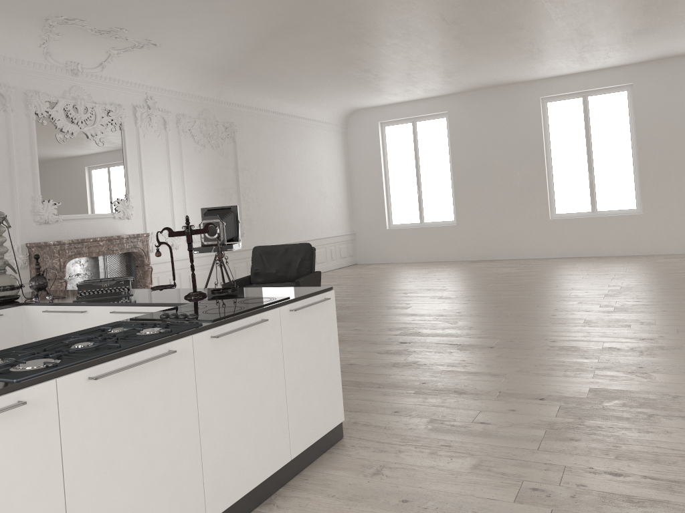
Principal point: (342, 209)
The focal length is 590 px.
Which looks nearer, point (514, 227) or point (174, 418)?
point (174, 418)

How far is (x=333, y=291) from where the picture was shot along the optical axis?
3.45 metres

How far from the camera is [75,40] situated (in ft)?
24.8

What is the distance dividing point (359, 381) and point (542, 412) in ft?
4.80

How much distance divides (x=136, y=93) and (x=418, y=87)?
6017 mm

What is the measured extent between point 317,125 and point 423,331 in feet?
26.5

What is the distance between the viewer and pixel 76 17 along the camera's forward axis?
6.88 m

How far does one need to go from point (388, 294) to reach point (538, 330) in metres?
3.43

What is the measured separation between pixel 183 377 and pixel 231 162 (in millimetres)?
8563

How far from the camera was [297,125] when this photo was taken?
12.8m

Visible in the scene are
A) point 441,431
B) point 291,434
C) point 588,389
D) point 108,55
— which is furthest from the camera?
point 108,55

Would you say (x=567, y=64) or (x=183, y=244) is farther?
(x=567, y=64)

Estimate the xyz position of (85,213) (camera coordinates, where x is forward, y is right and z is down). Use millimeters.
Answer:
(7855, -3408, 55)

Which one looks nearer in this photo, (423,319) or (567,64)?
(423,319)

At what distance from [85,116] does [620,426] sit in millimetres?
7253

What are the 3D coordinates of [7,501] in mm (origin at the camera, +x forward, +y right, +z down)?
(1681, -954, 833)

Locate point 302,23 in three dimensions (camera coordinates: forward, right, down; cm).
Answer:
(770, -52, -243)

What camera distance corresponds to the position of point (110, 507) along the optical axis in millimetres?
1985

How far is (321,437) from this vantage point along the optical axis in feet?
10.6

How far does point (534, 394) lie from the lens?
396 centimetres

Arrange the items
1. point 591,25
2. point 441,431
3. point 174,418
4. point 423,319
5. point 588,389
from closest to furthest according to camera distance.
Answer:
point 174,418 < point 441,431 < point 588,389 < point 423,319 < point 591,25

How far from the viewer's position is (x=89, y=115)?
7988 mm

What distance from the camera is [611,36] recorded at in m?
9.55
